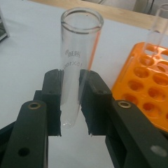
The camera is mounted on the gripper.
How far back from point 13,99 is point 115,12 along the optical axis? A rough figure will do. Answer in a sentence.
The camera's distance to point 115,12 is greater than its distance to point 13,99 by 20 centimetres.
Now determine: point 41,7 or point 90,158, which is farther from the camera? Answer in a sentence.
Checking point 41,7 against point 90,158, the farther from the camera turns out to be point 41,7.
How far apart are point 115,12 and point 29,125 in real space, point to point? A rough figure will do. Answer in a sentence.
The real-world distance between point 115,12 and point 29,125 is approximately 42 centimetres.
